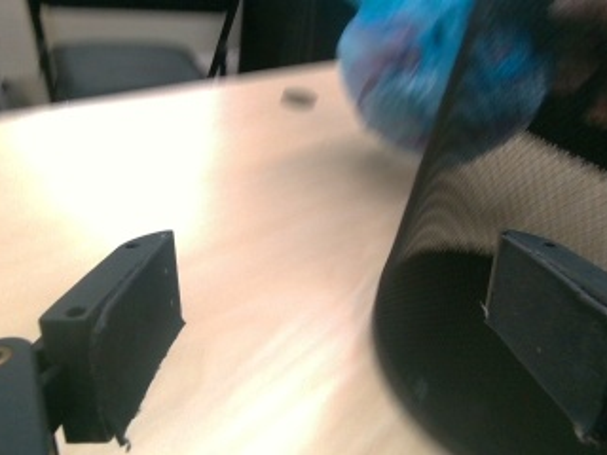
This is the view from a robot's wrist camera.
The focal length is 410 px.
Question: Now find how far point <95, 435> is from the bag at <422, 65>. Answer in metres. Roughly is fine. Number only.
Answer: 0.31

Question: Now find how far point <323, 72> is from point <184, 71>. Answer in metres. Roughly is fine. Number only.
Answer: 0.63

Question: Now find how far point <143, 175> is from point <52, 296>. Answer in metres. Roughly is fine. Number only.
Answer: 0.15

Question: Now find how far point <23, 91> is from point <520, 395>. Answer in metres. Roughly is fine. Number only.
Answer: 1.74

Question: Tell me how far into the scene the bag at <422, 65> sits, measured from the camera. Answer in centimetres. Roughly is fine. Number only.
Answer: 31

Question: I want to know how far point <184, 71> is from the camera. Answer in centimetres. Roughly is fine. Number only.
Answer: 114

